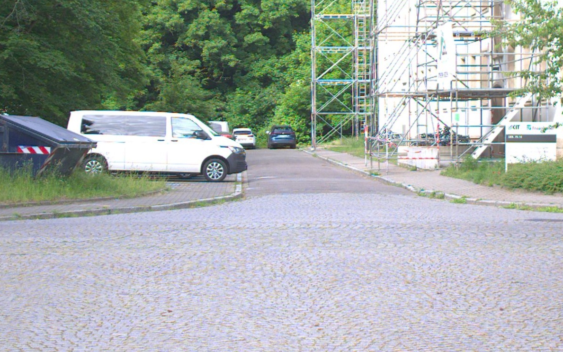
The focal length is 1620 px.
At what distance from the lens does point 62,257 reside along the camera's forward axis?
58.5 ft

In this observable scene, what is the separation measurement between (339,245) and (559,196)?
1375cm

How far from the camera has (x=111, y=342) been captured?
1113 cm

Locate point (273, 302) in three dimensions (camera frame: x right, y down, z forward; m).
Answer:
(-0.07, 1.05, 13.51)

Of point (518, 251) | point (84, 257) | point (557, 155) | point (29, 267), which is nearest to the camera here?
point (29, 267)

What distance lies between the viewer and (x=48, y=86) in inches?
2469

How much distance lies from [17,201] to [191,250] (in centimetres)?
1183

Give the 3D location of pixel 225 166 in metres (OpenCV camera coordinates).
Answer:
(-1.58, -0.26, 45.84)

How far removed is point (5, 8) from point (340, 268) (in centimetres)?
4646

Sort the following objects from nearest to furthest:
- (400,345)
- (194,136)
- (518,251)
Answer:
(400,345) → (518,251) → (194,136)

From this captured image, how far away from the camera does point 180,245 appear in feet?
64.6

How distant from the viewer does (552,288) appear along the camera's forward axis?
14.9 metres

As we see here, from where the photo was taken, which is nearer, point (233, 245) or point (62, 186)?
point (233, 245)

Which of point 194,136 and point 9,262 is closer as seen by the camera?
point 9,262

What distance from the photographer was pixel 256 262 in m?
17.2

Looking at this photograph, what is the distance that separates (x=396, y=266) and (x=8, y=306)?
4.95 metres

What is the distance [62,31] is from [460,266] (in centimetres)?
4998

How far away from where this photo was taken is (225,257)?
1782 cm

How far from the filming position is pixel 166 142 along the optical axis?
150 ft

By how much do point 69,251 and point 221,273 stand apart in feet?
10.9

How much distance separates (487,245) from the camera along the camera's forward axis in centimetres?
1992

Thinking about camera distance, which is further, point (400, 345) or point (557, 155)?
point (557, 155)

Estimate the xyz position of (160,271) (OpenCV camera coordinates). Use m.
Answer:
(-1.21, 0.95, 16.29)
